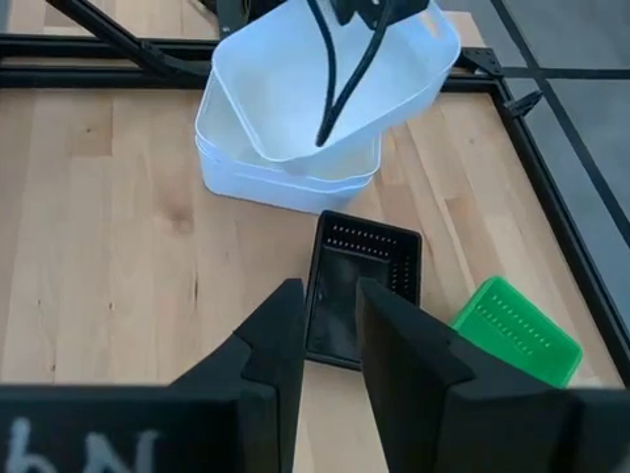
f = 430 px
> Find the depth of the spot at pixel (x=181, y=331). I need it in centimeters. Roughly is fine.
Estimated at 43 centimeters.
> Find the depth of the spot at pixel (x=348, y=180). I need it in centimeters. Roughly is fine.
Estimated at 47 centimeters.
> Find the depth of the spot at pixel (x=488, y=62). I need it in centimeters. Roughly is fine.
Estimated at 71 centimeters.
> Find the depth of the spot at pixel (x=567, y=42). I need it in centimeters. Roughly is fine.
Estimated at 238 centimeters.
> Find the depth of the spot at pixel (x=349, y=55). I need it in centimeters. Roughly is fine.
Estimated at 40 centimeters.
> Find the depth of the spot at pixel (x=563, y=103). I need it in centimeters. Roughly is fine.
Estimated at 212 centimeters.
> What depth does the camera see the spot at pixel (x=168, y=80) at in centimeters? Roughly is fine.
It's about 56 centimeters away.
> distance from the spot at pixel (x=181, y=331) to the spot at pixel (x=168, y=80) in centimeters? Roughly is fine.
34 centimeters
